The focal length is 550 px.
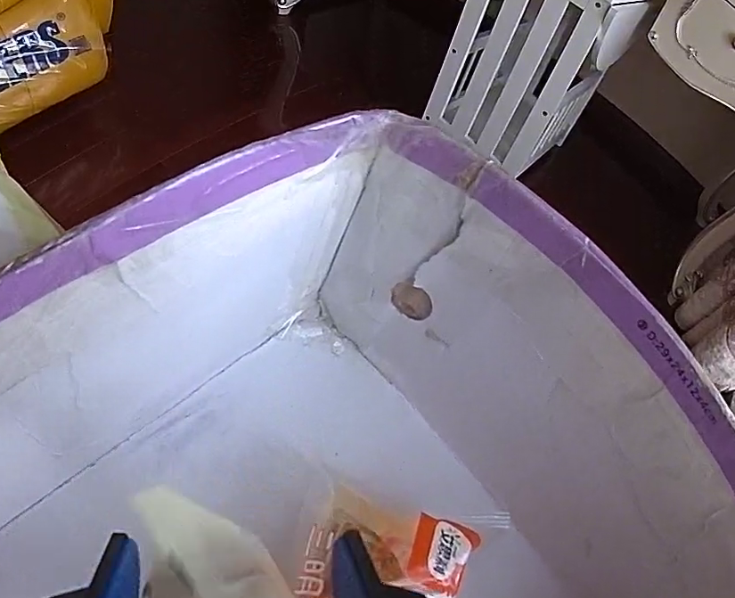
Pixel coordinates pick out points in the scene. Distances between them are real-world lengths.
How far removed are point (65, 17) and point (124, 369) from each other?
900mm

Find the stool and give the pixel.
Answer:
[526, 32]

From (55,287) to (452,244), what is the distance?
0.12 meters

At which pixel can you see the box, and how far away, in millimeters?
(552, 397), 188 millimeters

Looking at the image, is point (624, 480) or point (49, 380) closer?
point (49, 380)

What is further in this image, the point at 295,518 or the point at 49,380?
the point at 295,518

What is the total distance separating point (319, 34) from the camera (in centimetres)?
131.8

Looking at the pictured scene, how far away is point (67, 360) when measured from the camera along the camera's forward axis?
0.13 meters

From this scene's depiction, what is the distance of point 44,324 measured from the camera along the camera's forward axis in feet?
0.39

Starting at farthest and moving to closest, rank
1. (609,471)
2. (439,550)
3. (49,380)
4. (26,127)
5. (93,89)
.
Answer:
1. (93,89)
2. (26,127)
3. (609,471)
4. (439,550)
5. (49,380)

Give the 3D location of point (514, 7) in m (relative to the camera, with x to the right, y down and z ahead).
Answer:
(0.273, -0.501, 0.825)

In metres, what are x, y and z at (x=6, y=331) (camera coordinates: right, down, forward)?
(-0.083, 0.004, 0.108)

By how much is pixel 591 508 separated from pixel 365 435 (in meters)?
0.10

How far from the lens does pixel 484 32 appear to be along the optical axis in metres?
0.92

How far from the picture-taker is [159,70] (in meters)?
1.08

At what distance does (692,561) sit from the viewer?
0.16m

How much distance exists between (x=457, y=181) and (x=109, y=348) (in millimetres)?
117

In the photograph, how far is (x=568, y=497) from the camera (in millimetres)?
197

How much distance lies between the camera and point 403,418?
23.6cm
